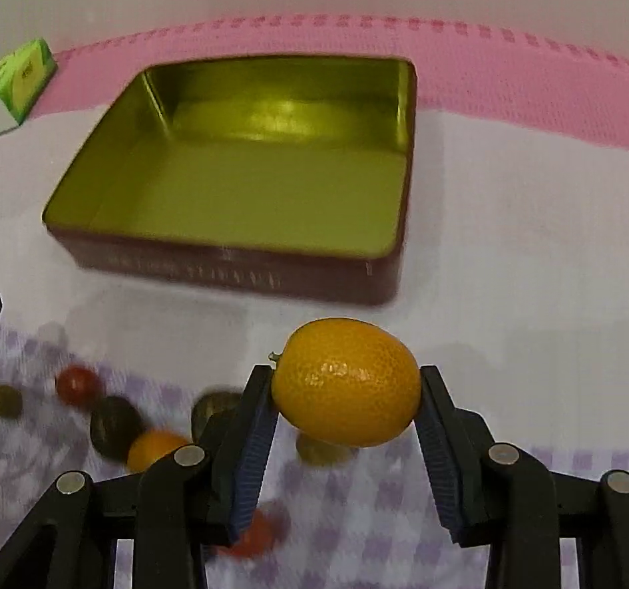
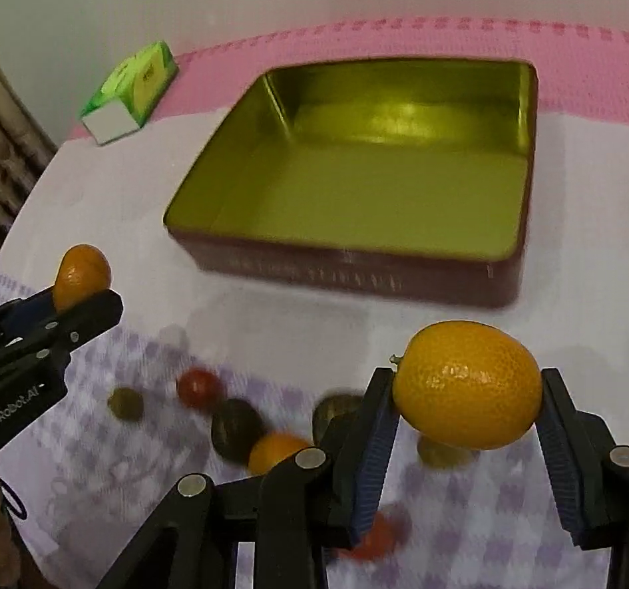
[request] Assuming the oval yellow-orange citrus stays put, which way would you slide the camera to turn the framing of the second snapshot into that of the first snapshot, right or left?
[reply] right
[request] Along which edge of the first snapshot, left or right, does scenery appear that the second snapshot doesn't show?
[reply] right
